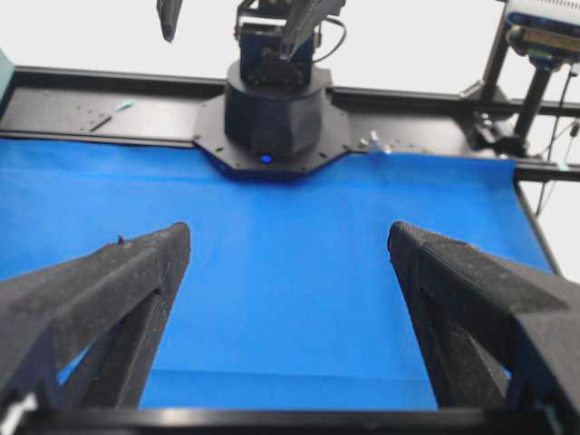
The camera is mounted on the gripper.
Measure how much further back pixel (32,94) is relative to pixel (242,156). ~124 mm.
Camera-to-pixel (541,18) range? ~462 mm.
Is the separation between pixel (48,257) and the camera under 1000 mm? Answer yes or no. Yes.
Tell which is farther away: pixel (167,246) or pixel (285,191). Pixel (285,191).
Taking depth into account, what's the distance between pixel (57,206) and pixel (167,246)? ~536 mm.
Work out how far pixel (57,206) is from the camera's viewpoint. ~636 mm.
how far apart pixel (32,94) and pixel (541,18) ~660 mm.
